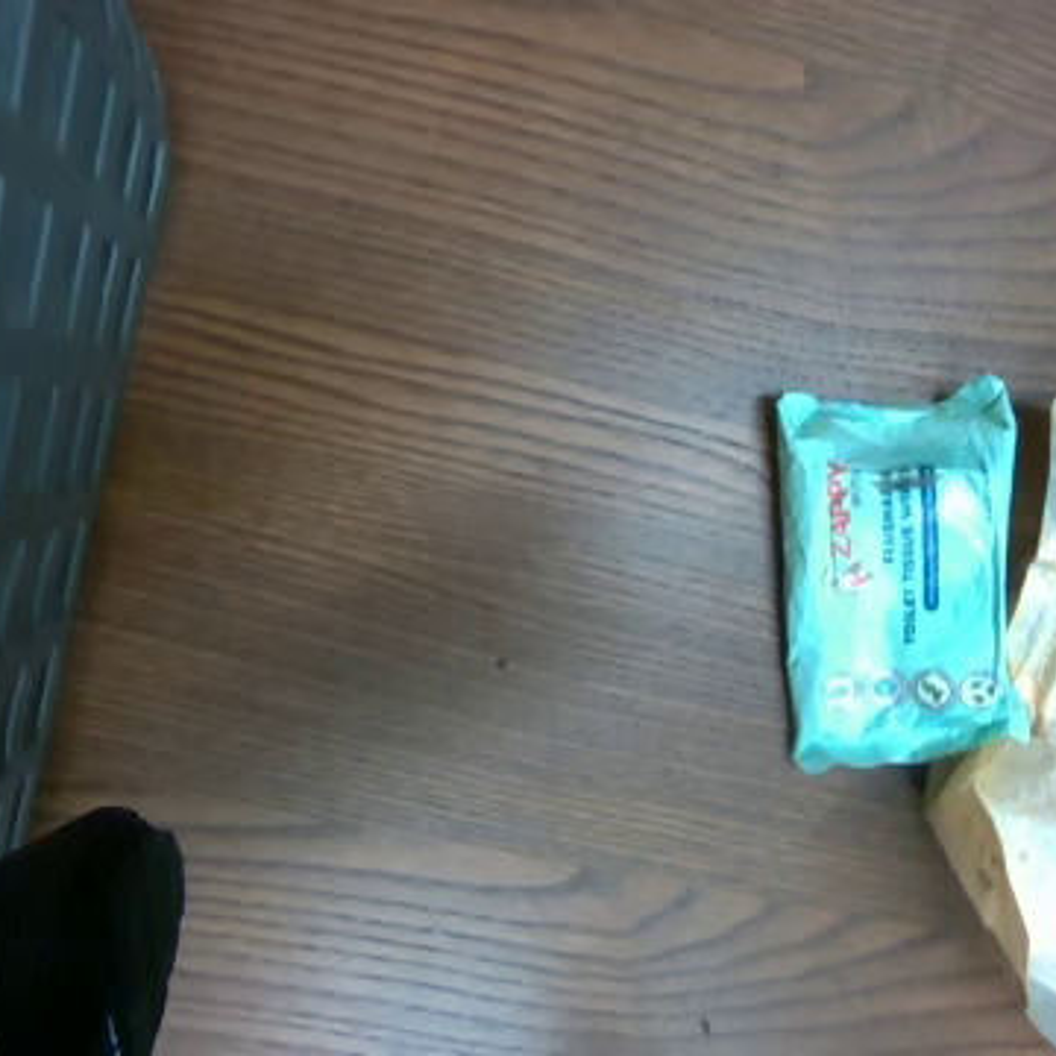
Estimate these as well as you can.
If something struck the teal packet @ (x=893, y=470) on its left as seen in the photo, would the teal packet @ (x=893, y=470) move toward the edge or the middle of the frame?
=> the edge
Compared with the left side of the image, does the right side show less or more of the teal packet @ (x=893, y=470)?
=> more
